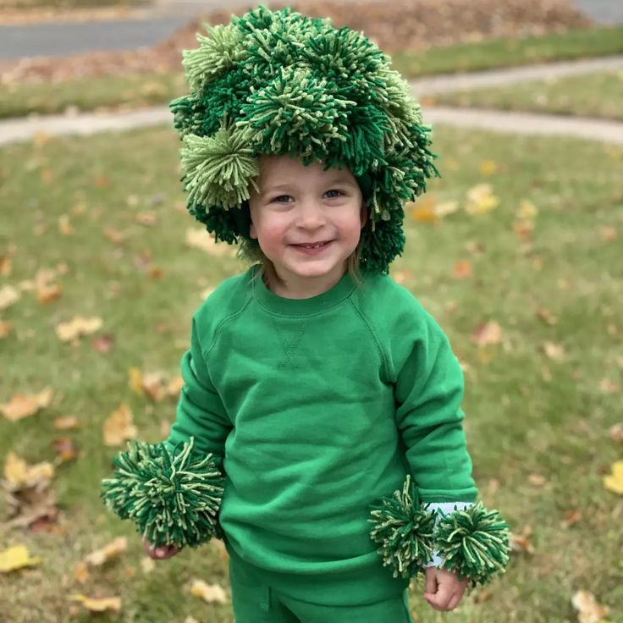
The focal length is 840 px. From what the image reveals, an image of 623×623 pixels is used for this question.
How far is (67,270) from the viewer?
4.50 meters

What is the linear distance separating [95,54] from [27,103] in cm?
414

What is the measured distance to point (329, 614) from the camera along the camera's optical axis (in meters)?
1.67

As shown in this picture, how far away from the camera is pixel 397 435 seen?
1720 mm

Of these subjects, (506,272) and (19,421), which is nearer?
(19,421)

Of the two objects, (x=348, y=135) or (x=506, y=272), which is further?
(x=506, y=272)

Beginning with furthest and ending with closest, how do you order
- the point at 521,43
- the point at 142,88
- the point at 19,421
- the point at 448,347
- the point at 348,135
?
the point at 521,43, the point at 142,88, the point at 19,421, the point at 448,347, the point at 348,135

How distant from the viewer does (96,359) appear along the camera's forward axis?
3.67 metres

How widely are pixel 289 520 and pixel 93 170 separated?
4944mm

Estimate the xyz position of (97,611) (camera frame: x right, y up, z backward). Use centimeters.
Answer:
(-60, -84, -237)

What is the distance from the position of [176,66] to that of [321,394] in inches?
378

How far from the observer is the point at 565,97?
7.57 m

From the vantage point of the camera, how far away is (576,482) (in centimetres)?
274

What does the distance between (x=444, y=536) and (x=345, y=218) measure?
630mm

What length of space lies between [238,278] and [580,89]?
697cm

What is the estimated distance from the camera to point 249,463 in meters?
1.68

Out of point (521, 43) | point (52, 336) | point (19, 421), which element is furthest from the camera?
point (521, 43)

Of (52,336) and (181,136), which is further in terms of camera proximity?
(52,336)

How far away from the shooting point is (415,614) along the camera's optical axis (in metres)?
2.31

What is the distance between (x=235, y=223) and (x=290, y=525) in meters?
0.61

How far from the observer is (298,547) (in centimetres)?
166

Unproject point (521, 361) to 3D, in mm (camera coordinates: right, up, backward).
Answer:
(855, -206, -3439)

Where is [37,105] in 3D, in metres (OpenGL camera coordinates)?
(-2.59, 1.95, -7.98)
